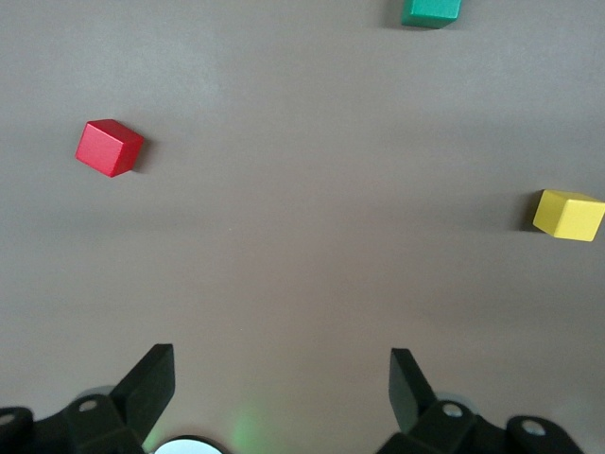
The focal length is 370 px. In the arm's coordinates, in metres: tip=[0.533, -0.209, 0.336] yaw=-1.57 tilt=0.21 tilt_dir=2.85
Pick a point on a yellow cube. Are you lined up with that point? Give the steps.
Yellow cube: pixel (565, 215)
Spot straight below the gripper: (313, 204)
Gap right in the picture: about 0.304 m
Gap up in the picture: about -0.003 m
Picture right, in the arm's axes = (cos(yaw), sin(yaw)) = (cos(-1.57), sin(-1.57)) = (0.001, -1.000)
Picture up, in the arm's axes = (-sin(yaw), cos(yaw)) = (1.000, 0.001)
Move = gap right * picture right + gap up * picture up = 0.304 * (0.001, -1.000) + (-0.003) * (1.000, 0.001) = (-0.003, -0.304) m
New position = tip + move = (0.533, -0.209) + (-0.003, -0.304) = (0.530, -0.513) m
Distance to move = sqrt((-0.003)^2 + (-0.304)^2) = 0.304 m
Lined up (within 0.02 m)? 0.304 >= 0.02, so no
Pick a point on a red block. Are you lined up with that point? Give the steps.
Red block: pixel (108, 148)
Spot straight below the gripper: (313, 204)
Gap right in the picture: about -0.239 m
Gap up in the picture: about 0.081 m
Picture right, in the arm's axes = (cos(yaw), sin(yaw)) = (cos(-1.57), sin(-1.57)) = (0.001, -1.000)
Picture up, in the arm's axes = (-sin(yaw), cos(yaw)) = (1.000, 0.001)
Move = gap right * picture right + gap up * picture up = -0.239 * (0.001, -1.000) + 0.081 * (1.000, 0.001) = (0.081, 0.239) m
New position = tip + move = (0.533, -0.209) + (0.081, 0.239) = (0.614, 0.030) m
Distance to move = sqrt(0.081^2 + 0.239^2) = 0.252 m
Lined up (within 0.02 m)? 0.252 >= 0.02, so no
